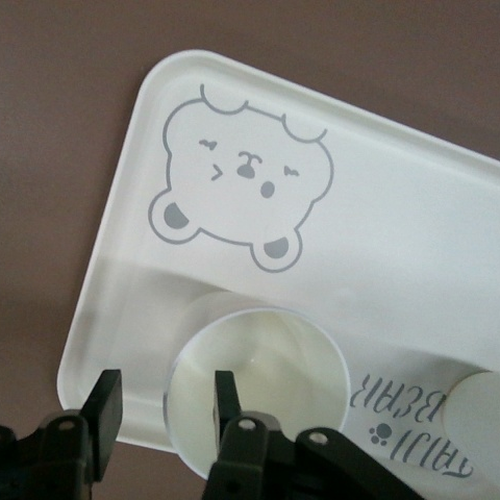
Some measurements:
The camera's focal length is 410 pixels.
Question: How far do the arm's fingertips sit from the cup located at (286, 364)?
Answer: approximately 86 mm

Question: Quick one: in the hand's frame, is the tray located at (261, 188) up or down from the tool line, and how far?
Answer: 94 mm up

Question: Along the approach direction, how far is the tray past the fingertips?
Answer: approximately 79 mm

Question: How far sideways must you move the gripper to be aligned with the tray?
Answer: 51 mm to the right

